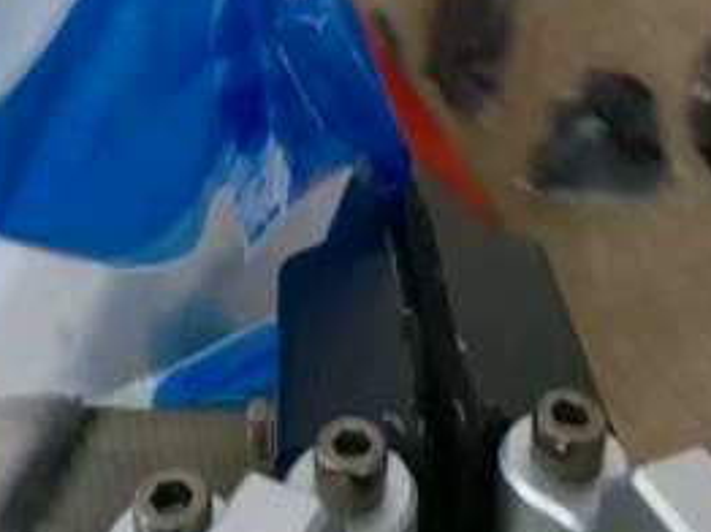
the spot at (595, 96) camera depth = 42.4 cm.
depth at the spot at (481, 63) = 45.1 cm.
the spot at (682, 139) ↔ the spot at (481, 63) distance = 10.1 cm.
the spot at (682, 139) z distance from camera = 40.4 cm.
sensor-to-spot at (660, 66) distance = 41.4 cm.
